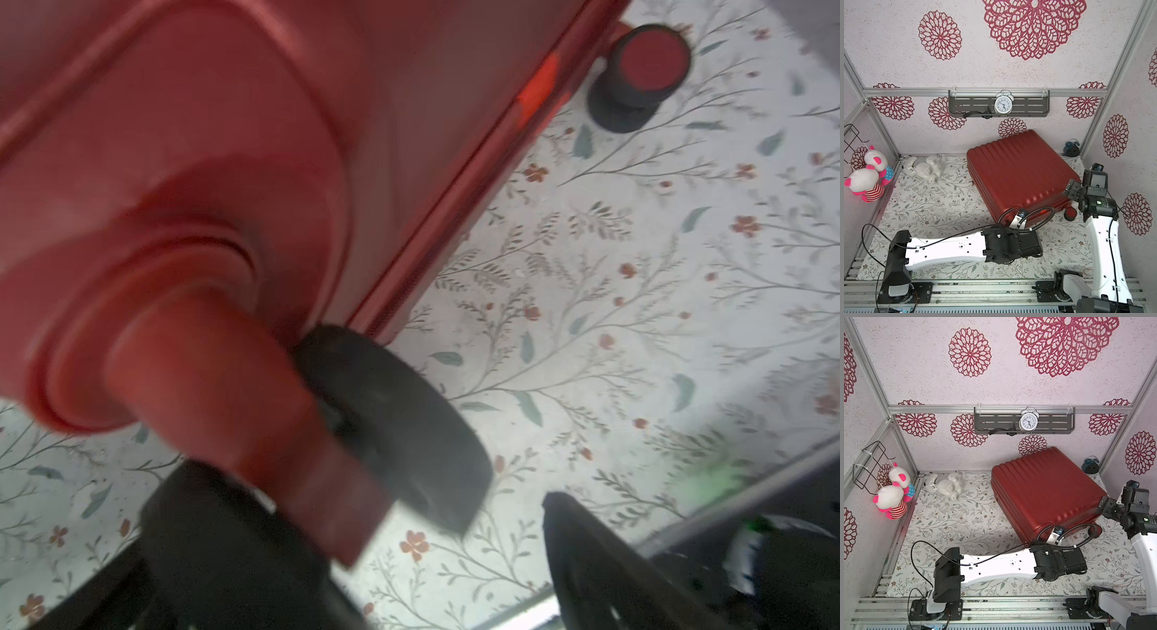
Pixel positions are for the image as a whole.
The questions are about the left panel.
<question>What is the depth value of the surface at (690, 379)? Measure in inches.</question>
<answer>10.8 inches from the camera.</answer>
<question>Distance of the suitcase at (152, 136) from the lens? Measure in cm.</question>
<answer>About 4.5 centimetres from the camera.</answer>
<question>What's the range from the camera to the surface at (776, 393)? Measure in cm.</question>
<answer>The camera is 27.4 centimetres from the surface at (776, 393).</answer>
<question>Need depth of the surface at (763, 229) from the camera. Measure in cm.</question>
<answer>Approximately 29.6 centimetres.</answer>
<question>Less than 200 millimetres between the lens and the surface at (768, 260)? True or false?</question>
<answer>False</answer>
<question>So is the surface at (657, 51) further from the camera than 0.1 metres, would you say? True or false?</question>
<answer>True</answer>
